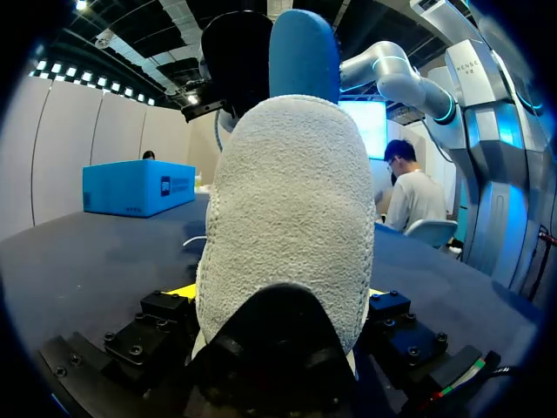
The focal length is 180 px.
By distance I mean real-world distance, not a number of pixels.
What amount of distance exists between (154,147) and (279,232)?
107.28 inches

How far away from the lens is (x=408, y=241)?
333mm

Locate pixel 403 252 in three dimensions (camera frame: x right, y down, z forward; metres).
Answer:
(0.229, 0.070, 0.271)

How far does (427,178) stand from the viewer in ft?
2.508

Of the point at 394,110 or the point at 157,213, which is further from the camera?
the point at 394,110

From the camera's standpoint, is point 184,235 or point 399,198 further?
point 399,198

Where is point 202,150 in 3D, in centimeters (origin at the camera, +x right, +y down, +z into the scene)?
(-109.0, -92.2, 242.8)

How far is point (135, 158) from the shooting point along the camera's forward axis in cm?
180.6

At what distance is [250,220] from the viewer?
2.28 inches

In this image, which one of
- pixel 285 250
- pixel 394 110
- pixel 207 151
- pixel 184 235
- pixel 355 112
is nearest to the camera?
pixel 285 250

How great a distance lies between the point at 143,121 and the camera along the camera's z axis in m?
1.736

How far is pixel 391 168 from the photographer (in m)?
0.993

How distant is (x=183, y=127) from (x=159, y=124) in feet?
1.245

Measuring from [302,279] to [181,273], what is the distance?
0.168 meters

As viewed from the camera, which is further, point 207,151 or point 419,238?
point 207,151

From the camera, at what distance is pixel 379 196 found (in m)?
1.845

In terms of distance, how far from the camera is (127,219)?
0.328m

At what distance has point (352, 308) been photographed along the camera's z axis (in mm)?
53

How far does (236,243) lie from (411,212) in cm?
96.1

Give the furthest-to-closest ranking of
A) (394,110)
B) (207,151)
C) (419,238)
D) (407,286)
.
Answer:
1. (394,110)
2. (207,151)
3. (419,238)
4. (407,286)

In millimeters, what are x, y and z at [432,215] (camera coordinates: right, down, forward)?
(797, 11, 691)

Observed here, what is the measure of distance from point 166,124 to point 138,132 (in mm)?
446

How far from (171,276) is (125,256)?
0.088 metres
